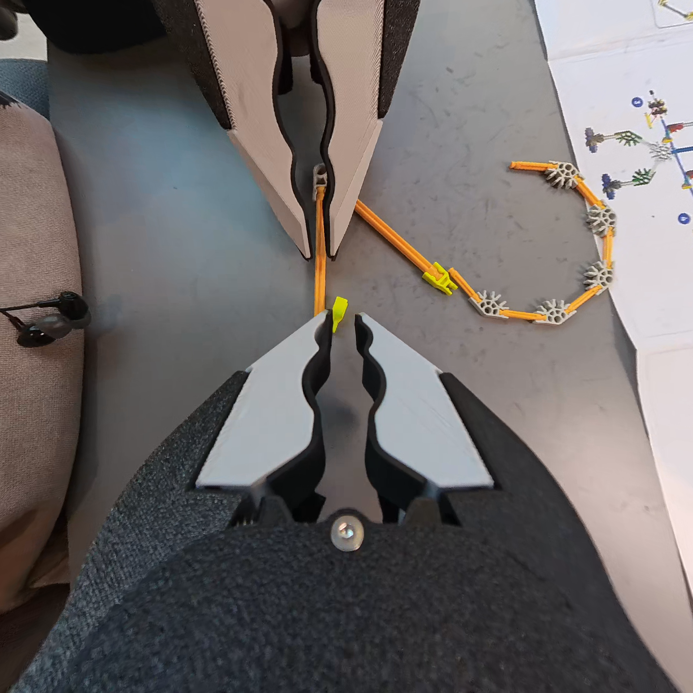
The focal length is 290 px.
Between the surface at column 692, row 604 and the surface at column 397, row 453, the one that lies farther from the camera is the surface at column 692, row 604.
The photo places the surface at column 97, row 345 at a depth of 17 centimetres.
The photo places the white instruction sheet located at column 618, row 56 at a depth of 18 centimetres.
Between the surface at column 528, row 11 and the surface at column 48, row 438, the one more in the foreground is the surface at column 48, row 438.
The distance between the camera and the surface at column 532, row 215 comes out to 17 centimetres.
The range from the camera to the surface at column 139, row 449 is 17 centimetres.
